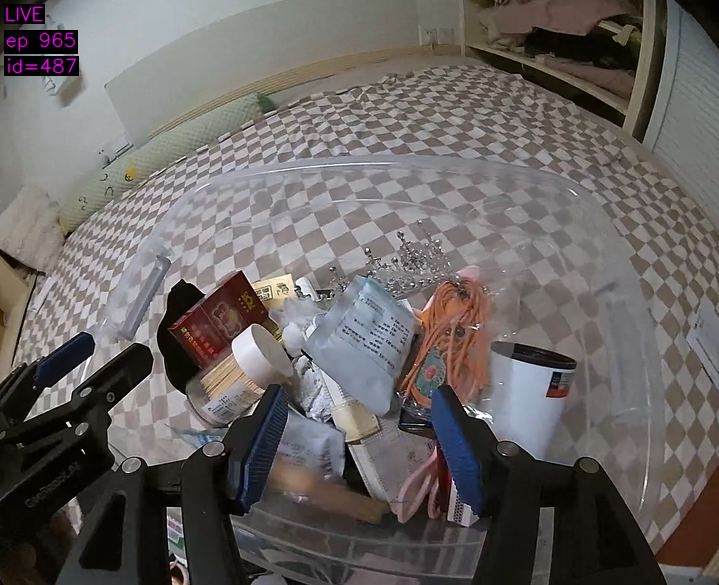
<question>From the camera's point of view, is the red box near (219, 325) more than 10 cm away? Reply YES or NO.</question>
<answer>YES.</answer>
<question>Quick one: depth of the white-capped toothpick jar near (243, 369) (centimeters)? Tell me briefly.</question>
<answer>Roughly 18.9 cm from the viewpoint.</answer>
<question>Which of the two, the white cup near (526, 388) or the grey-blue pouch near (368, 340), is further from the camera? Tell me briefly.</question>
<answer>Probably the grey-blue pouch.</answer>
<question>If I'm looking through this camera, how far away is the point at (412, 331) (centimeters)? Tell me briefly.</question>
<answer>Looks like 22.1 cm.</answer>
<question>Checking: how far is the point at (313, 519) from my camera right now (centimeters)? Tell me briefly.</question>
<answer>Around 23.4 cm.</answer>
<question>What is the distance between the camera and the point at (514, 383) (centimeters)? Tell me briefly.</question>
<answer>Looks like 15.7 cm.</answer>
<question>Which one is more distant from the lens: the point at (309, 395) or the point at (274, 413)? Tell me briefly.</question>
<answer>It would be the point at (309, 395).</answer>
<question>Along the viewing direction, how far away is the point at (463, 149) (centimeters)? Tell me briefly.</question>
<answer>Looks like 54.2 cm.</answer>
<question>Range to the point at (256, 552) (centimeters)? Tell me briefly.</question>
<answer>Its depth is about 21.0 cm.</answer>
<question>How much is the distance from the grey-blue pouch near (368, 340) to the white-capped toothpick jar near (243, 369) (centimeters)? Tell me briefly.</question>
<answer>My estimate is 8.9 cm.</answer>
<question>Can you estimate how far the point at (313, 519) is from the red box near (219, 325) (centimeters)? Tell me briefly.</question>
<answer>It's about 21.6 cm.</answer>
